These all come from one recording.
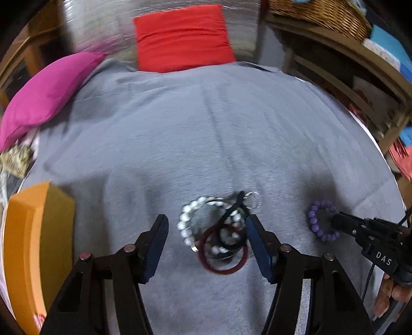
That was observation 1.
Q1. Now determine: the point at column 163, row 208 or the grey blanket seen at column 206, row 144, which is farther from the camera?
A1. The grey blanket seen at column 206, row 144.

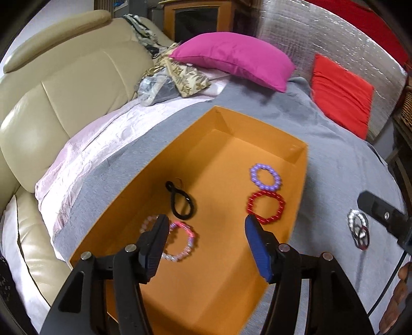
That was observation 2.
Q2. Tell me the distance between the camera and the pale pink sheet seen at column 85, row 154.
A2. 302 millimeters.

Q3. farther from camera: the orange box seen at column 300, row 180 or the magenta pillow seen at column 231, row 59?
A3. The magenta pillow.

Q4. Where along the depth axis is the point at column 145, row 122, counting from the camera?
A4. 375 millimeters.

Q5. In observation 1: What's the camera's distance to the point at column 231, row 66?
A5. 450 millimeters.

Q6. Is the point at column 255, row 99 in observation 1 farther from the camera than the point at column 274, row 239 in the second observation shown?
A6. Yes.

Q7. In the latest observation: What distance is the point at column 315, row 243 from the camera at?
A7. 197 millimeters.

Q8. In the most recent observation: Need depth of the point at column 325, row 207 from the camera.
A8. 237 millimeters.

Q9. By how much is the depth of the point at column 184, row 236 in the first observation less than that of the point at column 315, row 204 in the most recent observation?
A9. 85 millimeters.

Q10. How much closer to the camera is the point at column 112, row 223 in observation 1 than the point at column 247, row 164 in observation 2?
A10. 116 millimeters.

